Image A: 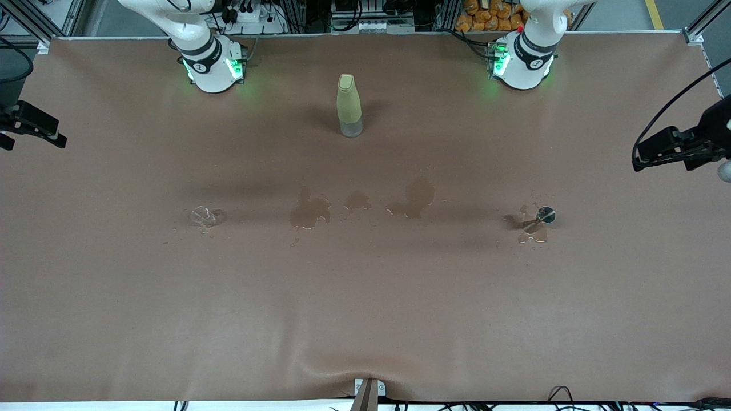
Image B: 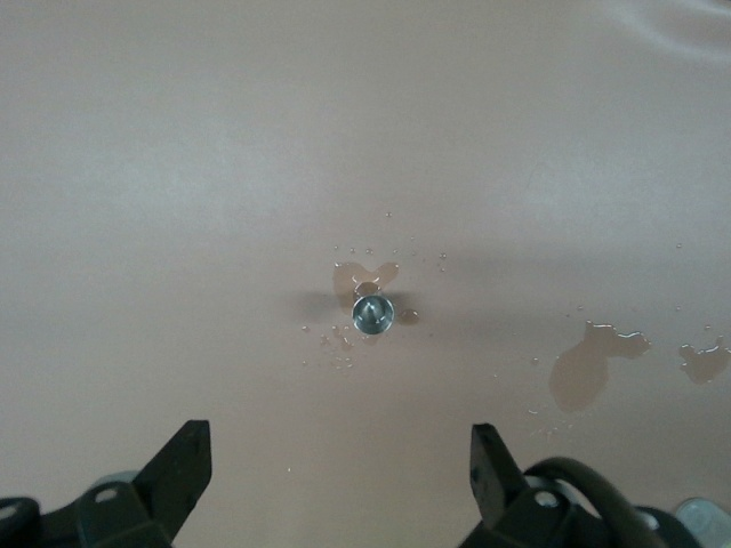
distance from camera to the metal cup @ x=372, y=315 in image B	20.5 in
